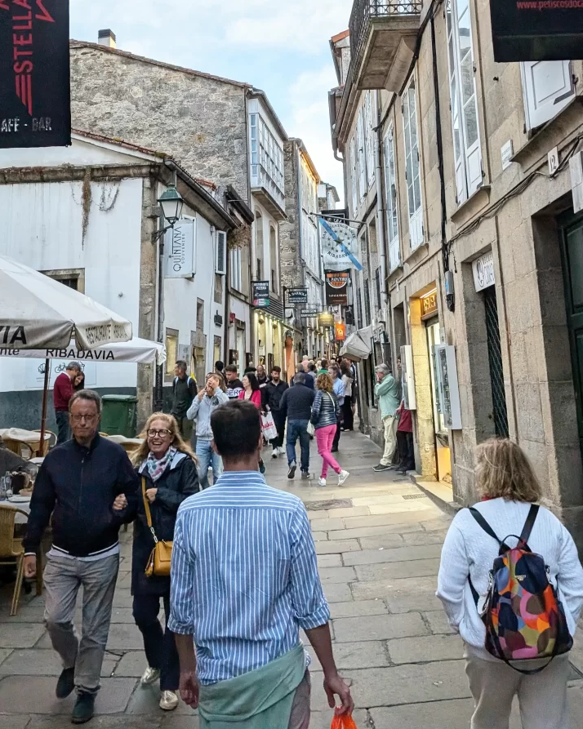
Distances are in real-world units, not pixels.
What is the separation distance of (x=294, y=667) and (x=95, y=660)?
82.4 inches

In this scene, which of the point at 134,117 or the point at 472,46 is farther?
the point at 134,117

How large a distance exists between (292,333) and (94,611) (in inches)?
1282

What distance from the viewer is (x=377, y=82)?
1104 cm

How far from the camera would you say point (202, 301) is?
20054mm

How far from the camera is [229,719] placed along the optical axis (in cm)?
190

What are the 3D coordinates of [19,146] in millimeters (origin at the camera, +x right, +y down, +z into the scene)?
(-2099, -1679, 4783)

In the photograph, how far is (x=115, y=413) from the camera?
1446cm

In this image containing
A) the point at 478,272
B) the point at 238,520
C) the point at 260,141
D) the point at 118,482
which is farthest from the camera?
the point at 260,141

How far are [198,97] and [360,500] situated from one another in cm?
2054

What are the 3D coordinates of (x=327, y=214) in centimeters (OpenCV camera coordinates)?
(118, -488, 2030)

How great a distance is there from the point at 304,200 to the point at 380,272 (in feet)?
95.1

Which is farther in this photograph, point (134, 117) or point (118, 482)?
point (134, 117)

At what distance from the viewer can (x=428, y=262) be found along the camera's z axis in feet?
31.7

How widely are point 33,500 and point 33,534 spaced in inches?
8.1

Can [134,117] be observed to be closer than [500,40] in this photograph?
No

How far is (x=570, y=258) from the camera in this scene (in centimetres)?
544

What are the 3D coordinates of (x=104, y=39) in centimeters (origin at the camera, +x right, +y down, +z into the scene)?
(-799, -1383, 2661)

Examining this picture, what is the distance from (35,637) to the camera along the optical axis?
4621 millimetres

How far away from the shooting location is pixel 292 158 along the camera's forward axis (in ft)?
128

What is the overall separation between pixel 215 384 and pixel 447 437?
388 cm

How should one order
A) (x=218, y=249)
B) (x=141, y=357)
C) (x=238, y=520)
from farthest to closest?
(x=218, y=249) > (x=141, y=357) > (x=238, y=520)

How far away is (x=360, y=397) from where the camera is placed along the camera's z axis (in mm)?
20161
